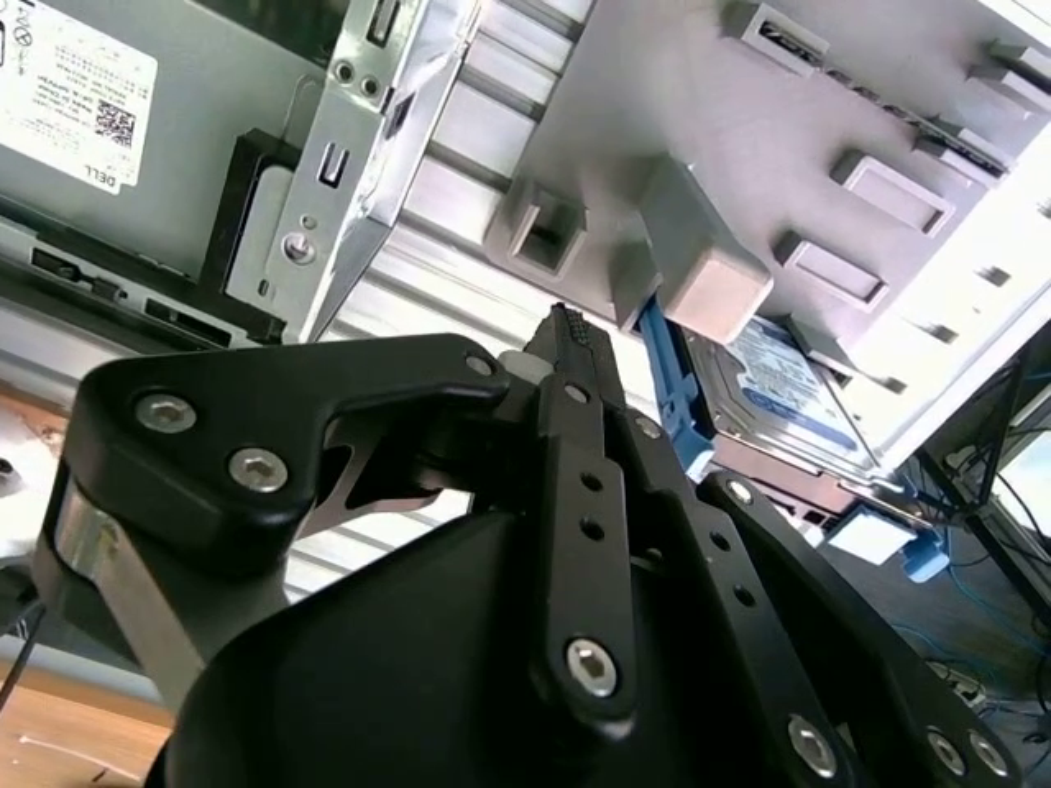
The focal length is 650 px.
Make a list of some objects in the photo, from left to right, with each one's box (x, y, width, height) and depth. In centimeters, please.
silver metal computer case: [0, 0, 480, 346], 18.5 cm
hard drive: [686, 318, 207, 170], 27.0 cm
blue cable: [890, 624, 108, 57], 177.2 cm

